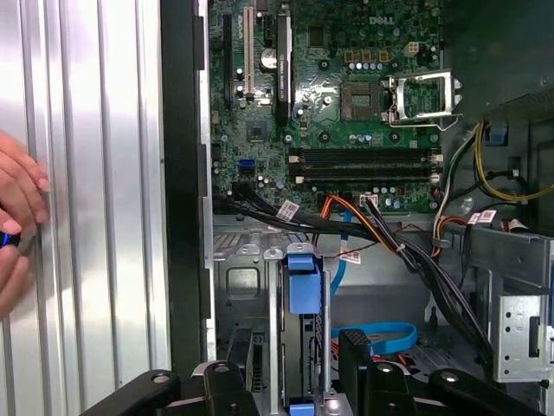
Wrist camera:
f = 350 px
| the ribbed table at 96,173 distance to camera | 37.3 centimetres |
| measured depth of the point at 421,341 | 38.9 centimetres |
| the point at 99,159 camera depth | 37.3 centimetres |
